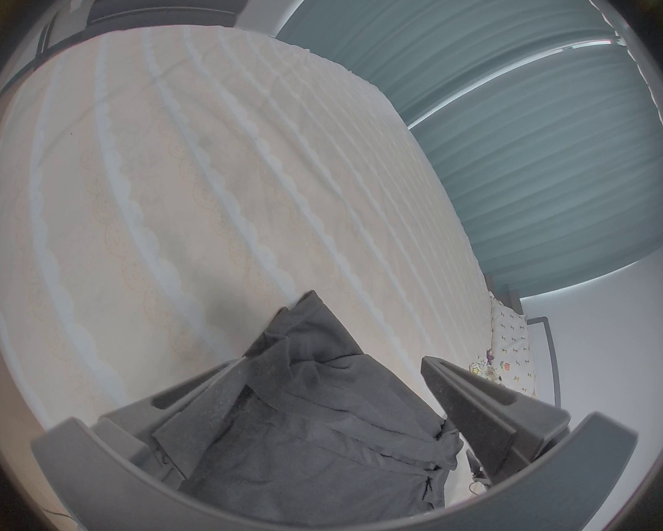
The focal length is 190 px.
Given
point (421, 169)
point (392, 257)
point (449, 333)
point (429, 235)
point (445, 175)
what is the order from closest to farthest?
point (392, 257) < point (449, 333) < point (429, 235) < point (421, 169) < point (445, 175)

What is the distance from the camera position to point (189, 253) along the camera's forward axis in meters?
0.120

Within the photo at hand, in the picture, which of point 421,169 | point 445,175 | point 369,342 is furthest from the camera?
point 445,175

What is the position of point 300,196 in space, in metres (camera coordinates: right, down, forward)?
(-0.036, -0.080, 0.210)

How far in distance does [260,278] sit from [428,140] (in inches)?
60.05

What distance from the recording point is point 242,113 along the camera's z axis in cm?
18.5

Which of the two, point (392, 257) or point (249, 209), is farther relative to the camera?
point (392, 257)

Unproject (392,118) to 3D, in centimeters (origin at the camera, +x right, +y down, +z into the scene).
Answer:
(28.7, -69.6, 72.7)

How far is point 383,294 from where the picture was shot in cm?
26.2

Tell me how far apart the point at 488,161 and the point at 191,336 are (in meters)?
1.660

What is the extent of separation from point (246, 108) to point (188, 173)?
140 millimetres

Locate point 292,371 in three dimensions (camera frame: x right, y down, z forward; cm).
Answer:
(-3.0, 8.1, 13.1)

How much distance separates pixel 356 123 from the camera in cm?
39.6

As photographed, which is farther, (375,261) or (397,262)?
(397,262)

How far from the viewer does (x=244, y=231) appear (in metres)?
0.156

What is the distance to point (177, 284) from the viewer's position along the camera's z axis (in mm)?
110

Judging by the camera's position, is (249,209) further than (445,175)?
No

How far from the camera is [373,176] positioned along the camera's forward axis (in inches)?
13.86

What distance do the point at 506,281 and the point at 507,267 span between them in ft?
0.551

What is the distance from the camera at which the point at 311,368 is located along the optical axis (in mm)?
142

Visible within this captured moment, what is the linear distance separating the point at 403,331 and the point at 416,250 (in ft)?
0.618

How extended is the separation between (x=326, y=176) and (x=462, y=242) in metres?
0.905

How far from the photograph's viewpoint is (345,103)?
40.7cm
